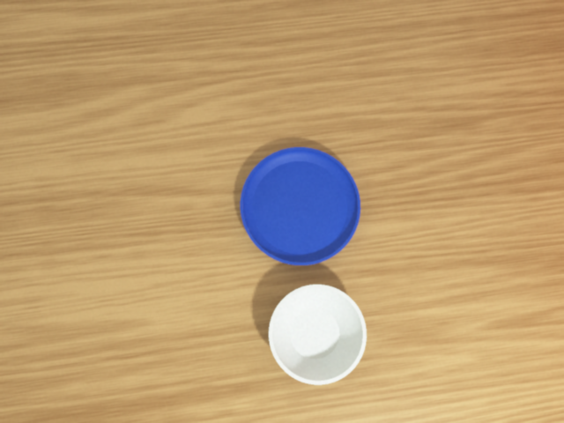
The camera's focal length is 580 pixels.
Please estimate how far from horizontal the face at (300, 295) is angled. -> Approximately 62 degrees.
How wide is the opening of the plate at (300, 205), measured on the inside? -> Approximately 5.1 in.
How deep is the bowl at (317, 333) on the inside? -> Approximately 1.3 in.
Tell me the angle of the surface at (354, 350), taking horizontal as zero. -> Approximately 63 degrees.
